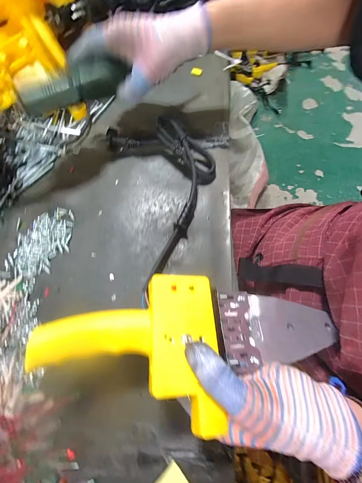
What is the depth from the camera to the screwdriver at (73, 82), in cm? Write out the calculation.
Edge pixels: (18, 99), (130, 67)
Physical size across the line of sight ≈ 13.8 cm
Apparent size = sqrt((130 - 18)^2 + (99 - 67)^2) = 116 px
Focal length ≈ 230 px
Depth = focal length * physical size / apparent size = 230 * 13.8 / 116 = 27.4 cm
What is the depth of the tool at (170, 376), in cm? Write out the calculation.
Edge pixels: (26, 370), (335, 333)
Physical size across the line of sight ≈ 29.4 cm
Apparent size = sqrt((335 - 26)^2 + (370 - 333)^2) = 311 px
Depth = focal length * physical size / apparent size = 230 * 29.4 / 311 = 21.7 cm
